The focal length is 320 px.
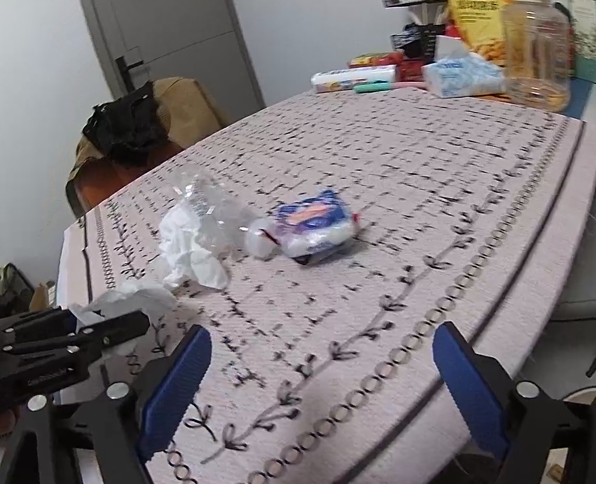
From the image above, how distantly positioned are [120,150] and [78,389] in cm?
75.0

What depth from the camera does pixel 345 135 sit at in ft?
1.455

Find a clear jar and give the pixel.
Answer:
(538, 44)

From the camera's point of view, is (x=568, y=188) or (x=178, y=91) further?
(x=178, y=91)

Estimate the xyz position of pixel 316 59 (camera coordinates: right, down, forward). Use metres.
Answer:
(0.079, -0.898, 1.382)

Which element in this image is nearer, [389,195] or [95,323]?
[95,323]

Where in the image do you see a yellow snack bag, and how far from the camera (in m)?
(481,8), 0.461 m

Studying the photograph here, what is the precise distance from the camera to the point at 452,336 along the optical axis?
0.321 ft

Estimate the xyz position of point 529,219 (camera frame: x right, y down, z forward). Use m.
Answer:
(0.194, -0.018, 0.215)

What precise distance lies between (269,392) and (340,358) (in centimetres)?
4.8

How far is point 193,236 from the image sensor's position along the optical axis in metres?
0.254

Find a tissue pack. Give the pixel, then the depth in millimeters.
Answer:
(460, 75), 451 millimeters

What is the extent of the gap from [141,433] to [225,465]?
0.358 ft

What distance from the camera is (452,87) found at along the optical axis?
46.3 centimetres

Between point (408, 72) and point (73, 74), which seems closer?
point (408, 72)

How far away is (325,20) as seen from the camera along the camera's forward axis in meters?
1.179

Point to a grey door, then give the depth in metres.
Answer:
(170, 3), 1.363 metres

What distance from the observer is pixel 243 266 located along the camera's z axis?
0.273 meters

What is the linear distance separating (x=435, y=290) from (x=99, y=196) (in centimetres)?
98.0

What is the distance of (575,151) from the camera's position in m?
0.269

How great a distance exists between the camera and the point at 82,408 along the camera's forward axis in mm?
64
